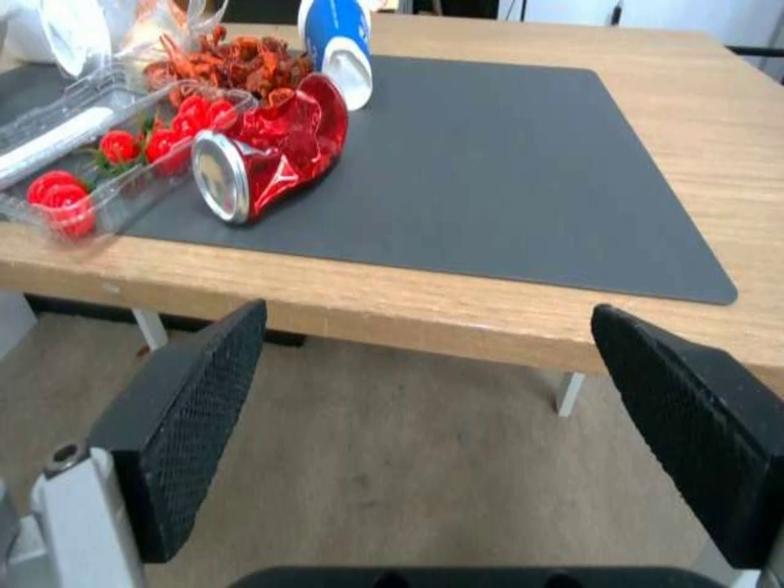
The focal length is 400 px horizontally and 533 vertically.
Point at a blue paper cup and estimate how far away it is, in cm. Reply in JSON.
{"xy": [333, 27], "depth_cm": 41.4}
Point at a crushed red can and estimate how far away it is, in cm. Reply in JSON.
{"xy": [284, 144], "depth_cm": 29.5}
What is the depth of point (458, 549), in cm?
85.5
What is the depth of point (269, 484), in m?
0.943
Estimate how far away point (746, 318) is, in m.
0.222
